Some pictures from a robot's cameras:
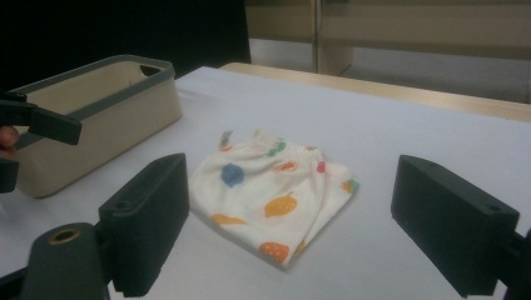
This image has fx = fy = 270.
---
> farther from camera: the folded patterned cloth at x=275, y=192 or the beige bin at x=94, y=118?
The beige bin
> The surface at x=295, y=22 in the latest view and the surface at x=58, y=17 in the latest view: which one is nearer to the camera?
The surface at x=58, y=17 in the latest view
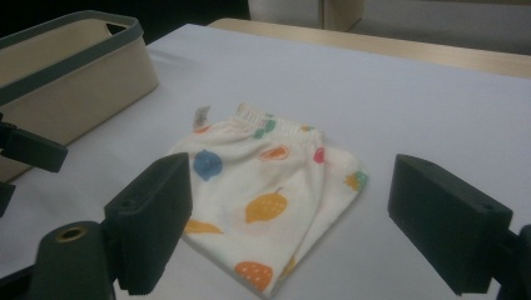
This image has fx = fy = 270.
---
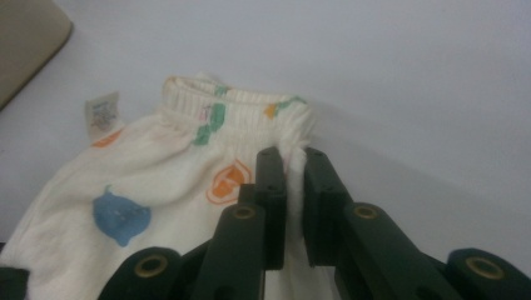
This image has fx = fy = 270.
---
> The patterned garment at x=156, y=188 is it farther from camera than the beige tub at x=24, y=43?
Nope
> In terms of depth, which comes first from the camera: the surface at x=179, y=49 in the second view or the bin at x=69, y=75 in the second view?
The bin at x=69, y=75 in the second view
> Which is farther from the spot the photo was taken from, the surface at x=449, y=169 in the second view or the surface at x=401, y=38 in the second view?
The surface at x=401, y=38 in the second view
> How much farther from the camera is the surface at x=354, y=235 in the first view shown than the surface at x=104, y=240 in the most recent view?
12.9 centimeters
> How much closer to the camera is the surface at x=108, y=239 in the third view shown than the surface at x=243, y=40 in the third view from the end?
134.6 centimeters
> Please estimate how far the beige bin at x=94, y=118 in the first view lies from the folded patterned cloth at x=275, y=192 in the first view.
25.6 centimeters
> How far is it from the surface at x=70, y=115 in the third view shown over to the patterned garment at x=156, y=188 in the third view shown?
13.6 centimeters
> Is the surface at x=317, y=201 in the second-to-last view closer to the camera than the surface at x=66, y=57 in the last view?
Yep
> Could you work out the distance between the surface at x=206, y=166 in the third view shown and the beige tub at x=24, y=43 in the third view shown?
22.7 centimeters
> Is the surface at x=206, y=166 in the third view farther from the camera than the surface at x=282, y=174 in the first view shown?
Nope
